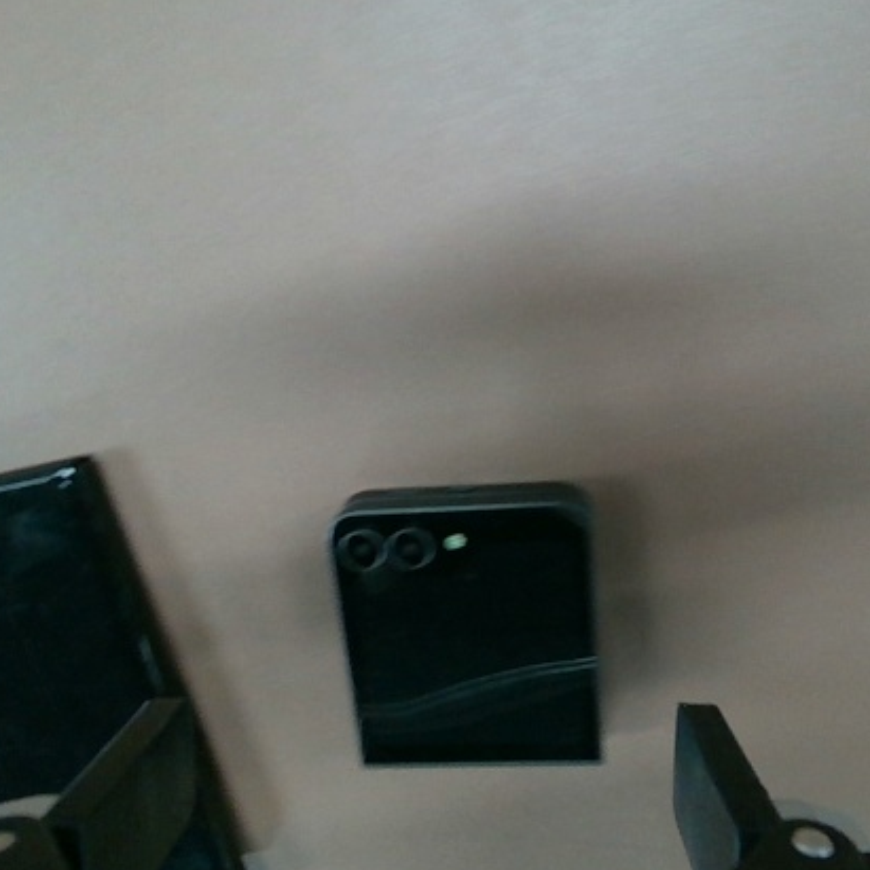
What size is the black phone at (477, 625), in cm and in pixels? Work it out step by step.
Real size ≈ 6.9 cm
Edges: (344, 630), (594, 621)
Size in pixels = √((594 − 344)² + (630 − 621)²) = 250 px
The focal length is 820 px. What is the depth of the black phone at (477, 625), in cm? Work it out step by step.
Depth = focal length × real size ÷ size in pixels = 820 × 6.9 ÷ 250 = 22.6 cm
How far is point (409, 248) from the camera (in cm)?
21.0
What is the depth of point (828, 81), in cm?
19.0
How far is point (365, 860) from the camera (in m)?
0.270
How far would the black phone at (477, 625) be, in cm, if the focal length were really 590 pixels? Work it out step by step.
Depth = focal length × real size ÷ size in pixels = 590 × 6.9 ÷ 250 = 16.3 cm
